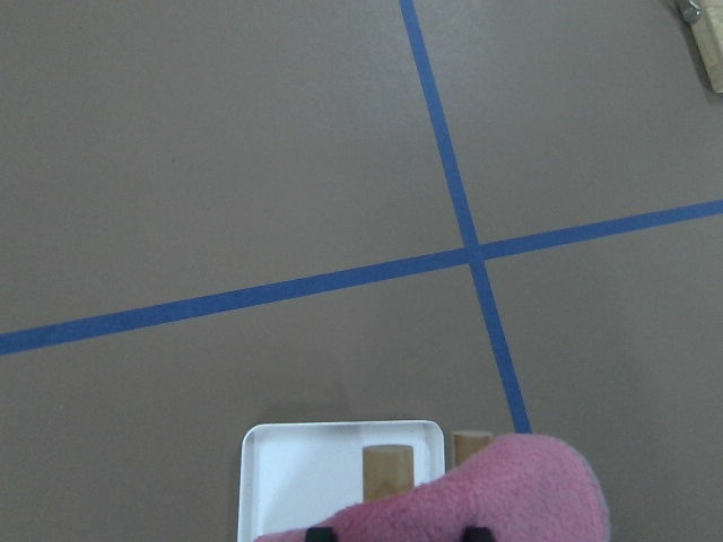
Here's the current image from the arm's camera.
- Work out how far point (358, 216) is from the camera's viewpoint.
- Approximately 30.2 centimetres.
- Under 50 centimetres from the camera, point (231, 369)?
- Yes.
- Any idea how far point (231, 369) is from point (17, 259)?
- Approximately 11.5 centimetres.
